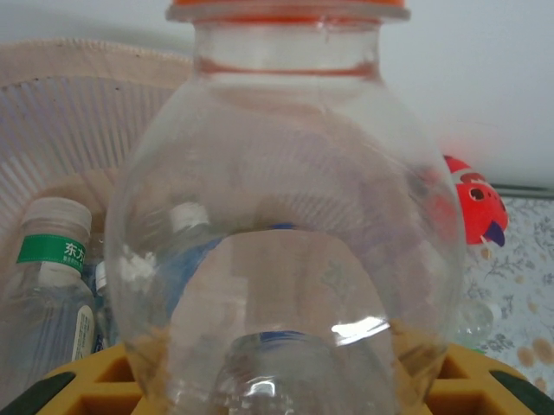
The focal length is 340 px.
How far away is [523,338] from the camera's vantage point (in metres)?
0.520

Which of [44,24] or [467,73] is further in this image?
[467,73]

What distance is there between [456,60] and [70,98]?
42.6 cm

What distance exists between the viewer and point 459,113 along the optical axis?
1.656 feet

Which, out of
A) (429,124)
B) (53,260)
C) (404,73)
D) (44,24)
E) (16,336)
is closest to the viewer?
(16,336)

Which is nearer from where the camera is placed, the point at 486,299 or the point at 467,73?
the point at 467,73

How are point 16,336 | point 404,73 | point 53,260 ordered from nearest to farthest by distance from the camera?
point 16,336 < point 53,260 < point 404,73

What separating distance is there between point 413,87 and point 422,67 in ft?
0.104

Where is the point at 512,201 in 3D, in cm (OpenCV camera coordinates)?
(47.1, -1.1, 66.3)

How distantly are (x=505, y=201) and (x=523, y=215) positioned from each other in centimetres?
4.1

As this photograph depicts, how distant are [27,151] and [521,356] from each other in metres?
0.651

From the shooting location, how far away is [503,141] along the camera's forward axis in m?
0.580

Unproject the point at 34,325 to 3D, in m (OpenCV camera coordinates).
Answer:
(-0.135, 0.067, 0.190)

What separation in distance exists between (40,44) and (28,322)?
0.493 feet

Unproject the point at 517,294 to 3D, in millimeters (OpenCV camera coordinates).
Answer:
(403, 144, 558)

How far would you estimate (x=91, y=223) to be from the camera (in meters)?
0.256

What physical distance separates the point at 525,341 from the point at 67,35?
0.728m

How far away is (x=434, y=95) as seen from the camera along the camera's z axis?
0.466 metres

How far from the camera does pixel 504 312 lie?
53.4cm

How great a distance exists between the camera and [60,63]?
0.591ft

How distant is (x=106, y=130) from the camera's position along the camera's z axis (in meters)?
0.214

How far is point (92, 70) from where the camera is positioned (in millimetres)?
189

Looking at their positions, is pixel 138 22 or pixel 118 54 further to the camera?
pixel 138 22
